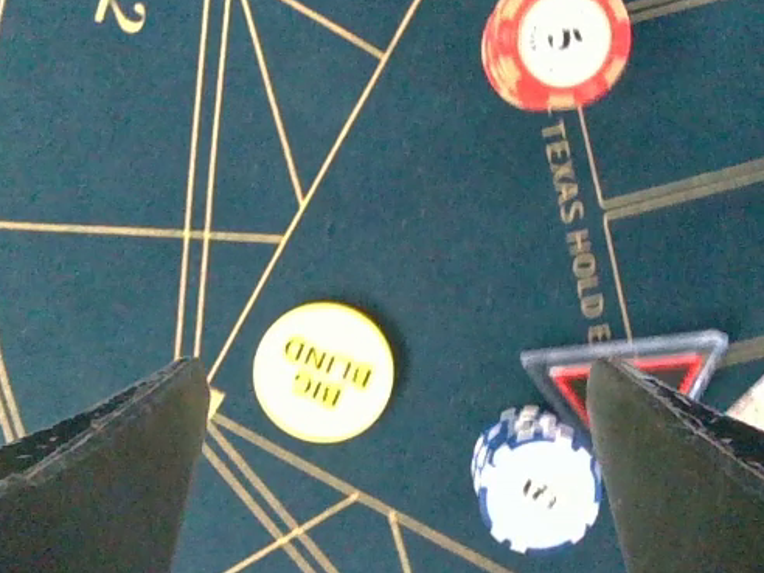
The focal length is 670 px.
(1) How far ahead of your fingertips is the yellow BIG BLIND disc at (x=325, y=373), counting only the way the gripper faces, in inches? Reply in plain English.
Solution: The gripper's remaining advance to be level with the yellow BIG BLIND disc at (x=325, y=373) is 1.9 inches.
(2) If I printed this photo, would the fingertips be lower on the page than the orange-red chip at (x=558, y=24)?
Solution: Yes.
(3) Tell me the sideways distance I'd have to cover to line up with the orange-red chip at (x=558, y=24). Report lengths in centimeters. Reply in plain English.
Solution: Centering the tool tip on the orange-red chip at (x=558, y=24) calls for a sideways translation of 4.9 centimeters to the right.
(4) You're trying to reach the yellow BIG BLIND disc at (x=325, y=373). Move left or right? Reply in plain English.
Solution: From the hand's current position, the yellow BIG BLIND disc at (x=325, y=373) is to the left.
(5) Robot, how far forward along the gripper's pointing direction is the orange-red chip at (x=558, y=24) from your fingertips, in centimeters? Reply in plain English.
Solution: The remaining forward travel before the fingers are even with the orange-red chip at (x=558, y=24) is 10.5 centimeters.
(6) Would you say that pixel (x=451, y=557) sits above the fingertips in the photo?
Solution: No.
